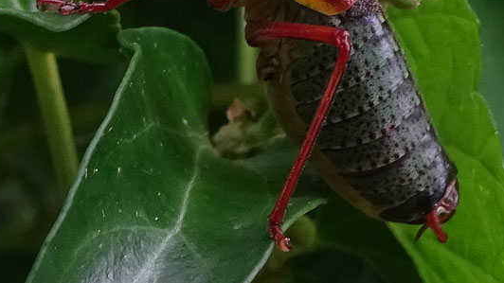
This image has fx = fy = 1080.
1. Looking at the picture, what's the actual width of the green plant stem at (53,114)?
0.2 cm
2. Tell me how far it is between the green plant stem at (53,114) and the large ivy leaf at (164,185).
1.4 cm
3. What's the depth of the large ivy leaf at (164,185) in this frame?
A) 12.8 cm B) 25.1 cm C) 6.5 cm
C
